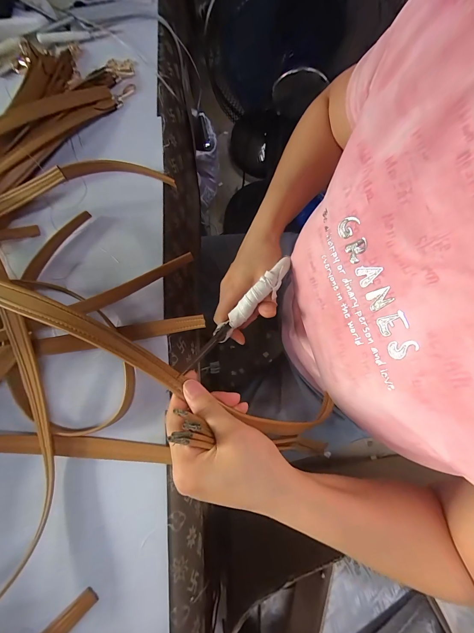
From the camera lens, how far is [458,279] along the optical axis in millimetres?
169

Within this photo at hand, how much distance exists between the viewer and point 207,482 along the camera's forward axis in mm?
191

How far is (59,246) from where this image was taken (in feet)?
1.268

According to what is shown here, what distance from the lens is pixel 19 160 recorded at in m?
0.389

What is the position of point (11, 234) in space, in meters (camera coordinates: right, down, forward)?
(-0.317, -0.116, 0.385)

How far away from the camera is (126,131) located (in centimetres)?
44.6

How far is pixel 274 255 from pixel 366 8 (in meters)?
0.445

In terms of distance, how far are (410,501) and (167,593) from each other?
0.281 metres

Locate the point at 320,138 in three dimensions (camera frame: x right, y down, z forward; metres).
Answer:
(0.106, -0.226, 0.348)

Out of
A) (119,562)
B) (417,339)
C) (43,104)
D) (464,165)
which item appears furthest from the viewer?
(43,104)

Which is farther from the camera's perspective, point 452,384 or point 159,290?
point 159,290

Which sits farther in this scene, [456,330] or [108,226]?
[108,226]

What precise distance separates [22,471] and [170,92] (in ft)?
1.944

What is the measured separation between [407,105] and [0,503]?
1.887ft

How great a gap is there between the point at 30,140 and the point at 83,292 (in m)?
0.231

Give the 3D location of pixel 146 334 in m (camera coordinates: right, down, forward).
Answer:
(-0.121, 0.024, 0.365)

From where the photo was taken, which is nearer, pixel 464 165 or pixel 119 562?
pixel 464 165

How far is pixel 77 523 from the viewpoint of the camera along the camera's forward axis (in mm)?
327

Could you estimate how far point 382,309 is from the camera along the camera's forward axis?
0.215m

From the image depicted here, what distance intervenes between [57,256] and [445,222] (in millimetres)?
439

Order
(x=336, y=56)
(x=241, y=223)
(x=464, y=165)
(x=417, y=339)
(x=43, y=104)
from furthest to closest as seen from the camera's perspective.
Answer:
1. (x=241, y=223)
2. (x=336, y=56)
3. (x=43, y=104)
4. (x=417, y=339)
5. (x=464, y=165)

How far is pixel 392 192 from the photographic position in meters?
0.196

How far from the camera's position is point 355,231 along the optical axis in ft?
0.724
